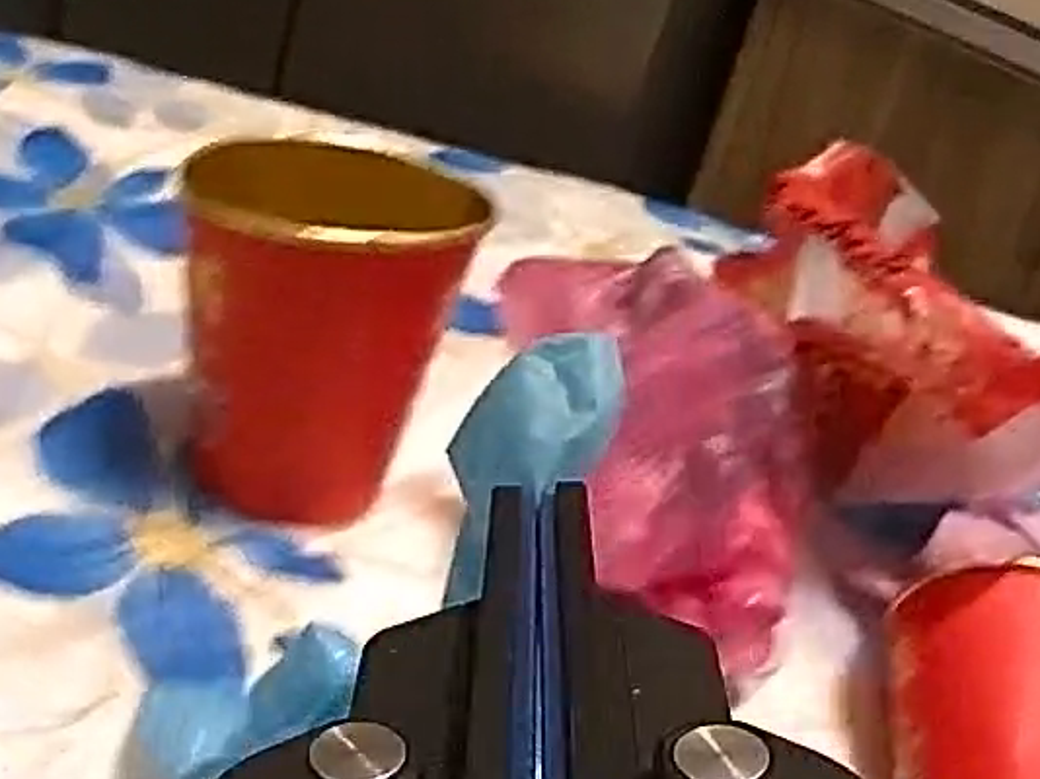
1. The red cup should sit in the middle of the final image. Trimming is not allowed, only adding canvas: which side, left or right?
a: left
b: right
a: left
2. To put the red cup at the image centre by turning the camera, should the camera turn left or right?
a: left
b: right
a: left
